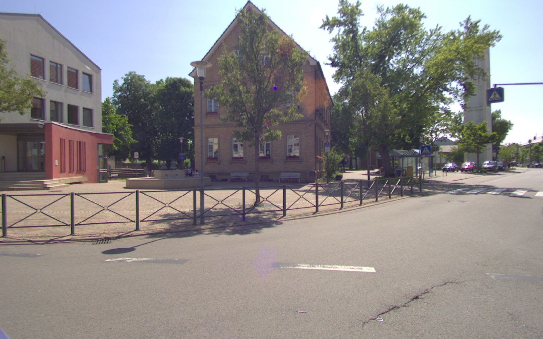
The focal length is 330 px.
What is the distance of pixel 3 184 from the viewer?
1949cm

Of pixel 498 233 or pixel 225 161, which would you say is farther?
pixel 225 161

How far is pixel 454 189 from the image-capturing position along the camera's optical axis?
21.7 metres

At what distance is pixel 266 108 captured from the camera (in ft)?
42.1

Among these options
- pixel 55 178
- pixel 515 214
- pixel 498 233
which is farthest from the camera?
pixel 55 178

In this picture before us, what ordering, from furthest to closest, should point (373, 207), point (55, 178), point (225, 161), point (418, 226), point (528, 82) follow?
point (225, 161) → point (55, 178) → point (528, 82) → point (373, 207) → point (418, 226)

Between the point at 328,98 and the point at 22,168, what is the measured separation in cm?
3216

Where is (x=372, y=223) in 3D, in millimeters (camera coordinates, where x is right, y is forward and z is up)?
(2723, 9104, -1428)

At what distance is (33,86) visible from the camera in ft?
35.9

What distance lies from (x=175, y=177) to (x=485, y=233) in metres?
19.7

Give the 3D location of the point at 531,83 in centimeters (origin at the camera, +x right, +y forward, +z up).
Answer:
(1425, 1889, 460)

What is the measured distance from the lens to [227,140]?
2962 centimetres

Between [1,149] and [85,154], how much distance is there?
576 cm

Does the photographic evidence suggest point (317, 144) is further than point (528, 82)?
Yes

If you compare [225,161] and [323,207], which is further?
[225,161]

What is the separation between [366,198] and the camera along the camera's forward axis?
16199 millimetres

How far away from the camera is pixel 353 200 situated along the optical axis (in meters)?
15.2

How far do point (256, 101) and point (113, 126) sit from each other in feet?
101

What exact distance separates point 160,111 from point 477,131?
47.0 metres

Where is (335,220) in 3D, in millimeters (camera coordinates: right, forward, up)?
(1902, 10035, -1476)

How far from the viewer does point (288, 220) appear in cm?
1027

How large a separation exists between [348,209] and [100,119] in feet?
94.7

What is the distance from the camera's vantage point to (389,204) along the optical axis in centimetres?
1413
